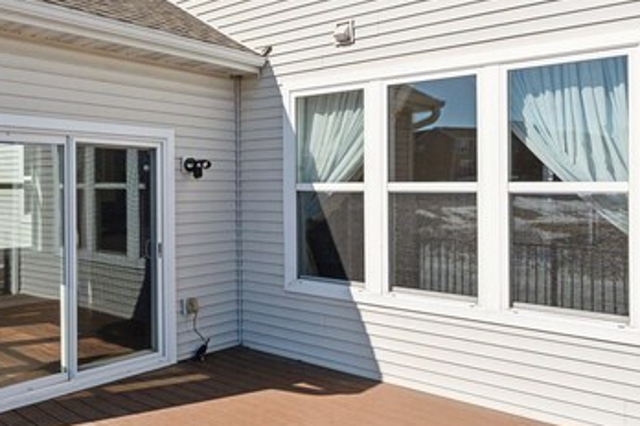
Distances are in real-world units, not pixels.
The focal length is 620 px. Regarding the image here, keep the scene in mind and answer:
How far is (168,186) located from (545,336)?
3257mm

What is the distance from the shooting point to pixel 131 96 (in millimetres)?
5131

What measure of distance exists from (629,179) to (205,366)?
370 cm

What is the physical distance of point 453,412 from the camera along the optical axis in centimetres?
453

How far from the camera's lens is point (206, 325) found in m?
5.90

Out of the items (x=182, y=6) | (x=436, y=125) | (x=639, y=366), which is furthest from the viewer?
(x=182, y=6)

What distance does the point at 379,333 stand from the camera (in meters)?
5.16

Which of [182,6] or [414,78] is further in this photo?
[182,6]

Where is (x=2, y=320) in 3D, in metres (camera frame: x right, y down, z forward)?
(-2.27, 0.76, 4.42)

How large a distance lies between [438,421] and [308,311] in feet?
5.43

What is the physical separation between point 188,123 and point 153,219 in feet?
3.07

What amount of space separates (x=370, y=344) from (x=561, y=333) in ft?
5.15

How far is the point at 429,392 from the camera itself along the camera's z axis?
4900 mm

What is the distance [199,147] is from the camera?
575 cm

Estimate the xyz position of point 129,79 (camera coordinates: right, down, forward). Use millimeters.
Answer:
(-1600, -1123, 5115)

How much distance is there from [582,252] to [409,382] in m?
1.70

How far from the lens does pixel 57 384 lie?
15.5 ft

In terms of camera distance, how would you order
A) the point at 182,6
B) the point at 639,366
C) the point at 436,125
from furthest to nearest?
the point at 182,6, the point at 436,125, the point at 639,366

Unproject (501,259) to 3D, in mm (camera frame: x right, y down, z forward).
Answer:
(1275, 324, 4474)

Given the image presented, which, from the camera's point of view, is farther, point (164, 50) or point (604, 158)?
point (164, 50)

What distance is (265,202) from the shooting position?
19.4 feet

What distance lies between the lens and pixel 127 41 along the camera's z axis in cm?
478

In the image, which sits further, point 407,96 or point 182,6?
point 182,6
